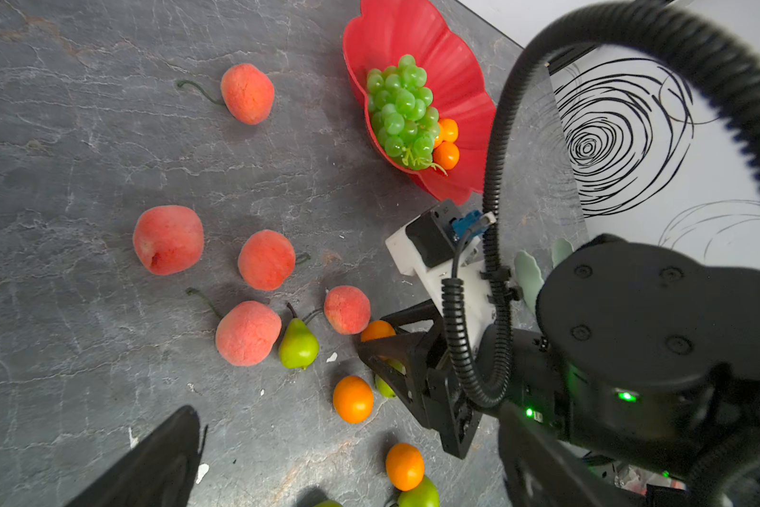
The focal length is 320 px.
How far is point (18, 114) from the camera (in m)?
0.199
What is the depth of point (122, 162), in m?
0.224
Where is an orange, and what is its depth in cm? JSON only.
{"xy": [406, 459], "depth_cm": 27.2}
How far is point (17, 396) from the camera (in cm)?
17.3
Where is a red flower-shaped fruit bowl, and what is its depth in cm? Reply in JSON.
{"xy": [399, 26], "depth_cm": 39.7}
